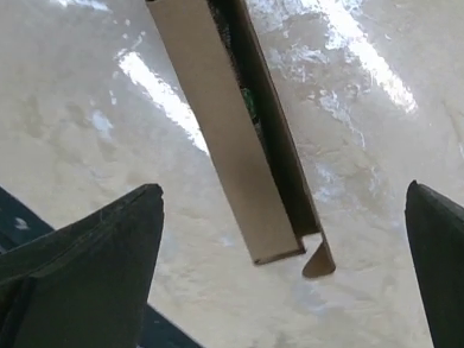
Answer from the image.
gripper has to go left to reach the box at x=199, y=14? (Y/N) Y.
what is distance of the box at x=199, y=14 to the camera
[centimeters] Roughly is fine. Reply in plain English. 18 centimetres.
